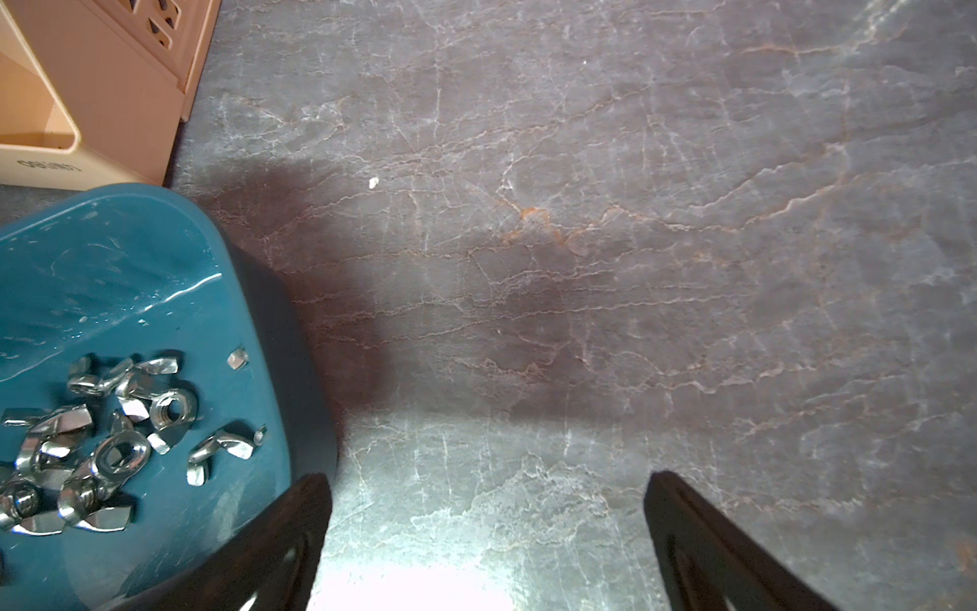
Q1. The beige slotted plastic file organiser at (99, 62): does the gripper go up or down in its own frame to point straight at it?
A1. Up.

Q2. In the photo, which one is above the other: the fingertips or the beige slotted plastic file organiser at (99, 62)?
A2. The beige slotted plastic file organiser at (99, 62).

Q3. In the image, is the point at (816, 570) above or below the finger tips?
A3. Below.

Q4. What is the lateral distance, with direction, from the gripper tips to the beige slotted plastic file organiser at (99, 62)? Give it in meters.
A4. Left 0.188 m.

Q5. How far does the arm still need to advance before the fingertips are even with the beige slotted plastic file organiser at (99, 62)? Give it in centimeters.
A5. Approximately 13.2 cm.

